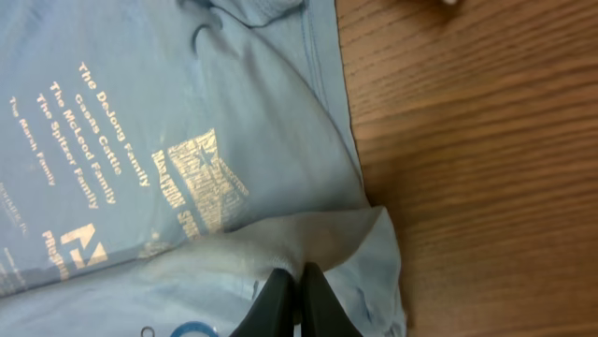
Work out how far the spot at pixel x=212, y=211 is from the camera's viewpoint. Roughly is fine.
about 24 cm
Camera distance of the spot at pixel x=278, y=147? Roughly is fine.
about 22 cm
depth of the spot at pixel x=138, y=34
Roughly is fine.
about 24 cm
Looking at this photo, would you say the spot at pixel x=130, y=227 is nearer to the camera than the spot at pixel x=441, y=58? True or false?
false
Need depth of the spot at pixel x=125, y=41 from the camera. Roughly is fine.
about 24 cm
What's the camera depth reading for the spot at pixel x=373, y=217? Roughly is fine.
about 21 cm
